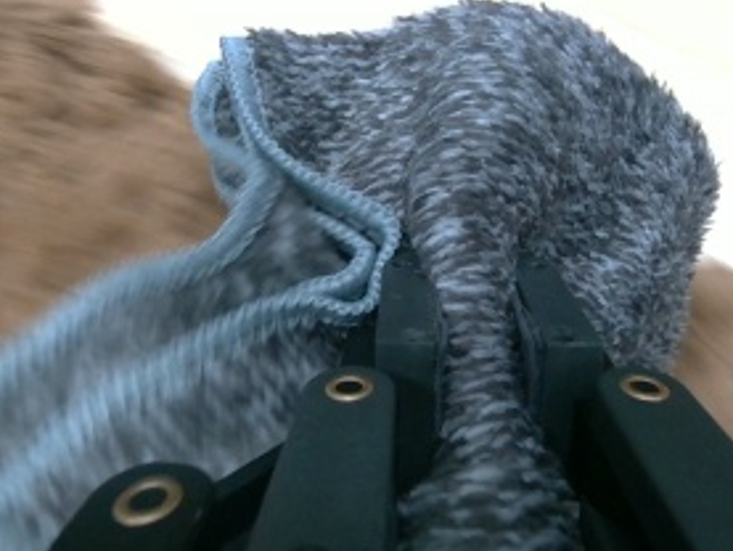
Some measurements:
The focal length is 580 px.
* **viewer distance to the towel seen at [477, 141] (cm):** 9.5
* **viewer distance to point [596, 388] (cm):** 7.0
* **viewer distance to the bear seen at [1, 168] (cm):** 15.9
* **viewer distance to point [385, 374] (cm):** 7.3
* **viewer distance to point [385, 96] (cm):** 12.1
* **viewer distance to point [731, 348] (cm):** 19.7
